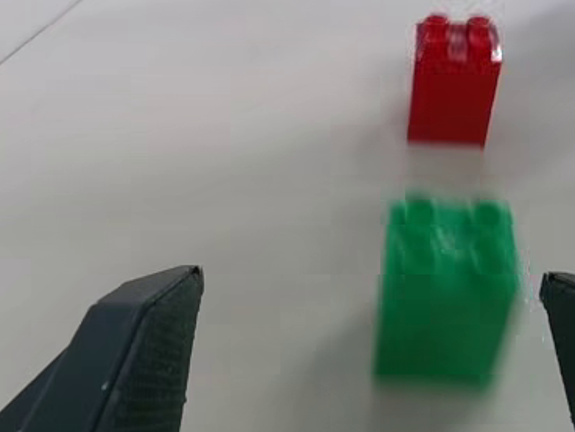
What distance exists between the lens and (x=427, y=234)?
0.146 meters

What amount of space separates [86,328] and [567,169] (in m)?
0.204

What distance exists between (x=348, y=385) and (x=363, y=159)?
0.109m

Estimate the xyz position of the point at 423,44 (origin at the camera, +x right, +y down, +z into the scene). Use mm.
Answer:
(54, -68, 243)

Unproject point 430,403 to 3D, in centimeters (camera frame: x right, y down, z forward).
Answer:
(3.6, 4.7, 14.9)

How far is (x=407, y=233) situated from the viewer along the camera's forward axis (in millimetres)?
147

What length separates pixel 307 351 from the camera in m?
0.164

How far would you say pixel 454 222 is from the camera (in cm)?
15.1

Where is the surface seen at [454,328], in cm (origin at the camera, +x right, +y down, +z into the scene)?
(4.0, 2.7, 14.3)

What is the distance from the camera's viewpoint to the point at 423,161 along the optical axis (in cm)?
23.7

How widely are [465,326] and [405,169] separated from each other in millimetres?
102

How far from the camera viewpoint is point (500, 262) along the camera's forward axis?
0.449ft

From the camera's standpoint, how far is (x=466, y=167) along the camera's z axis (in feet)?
0.764

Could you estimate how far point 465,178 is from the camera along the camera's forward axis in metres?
0.227

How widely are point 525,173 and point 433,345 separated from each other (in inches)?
4.22

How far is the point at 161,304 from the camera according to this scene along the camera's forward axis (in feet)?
0.265
